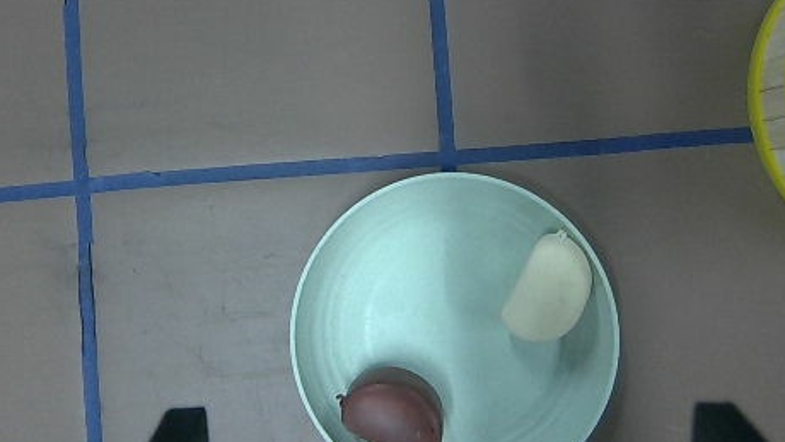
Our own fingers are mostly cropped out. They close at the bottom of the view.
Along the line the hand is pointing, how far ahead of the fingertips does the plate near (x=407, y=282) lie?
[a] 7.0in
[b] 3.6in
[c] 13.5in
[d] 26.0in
[c]
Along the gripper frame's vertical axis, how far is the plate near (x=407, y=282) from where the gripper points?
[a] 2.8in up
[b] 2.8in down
[b]
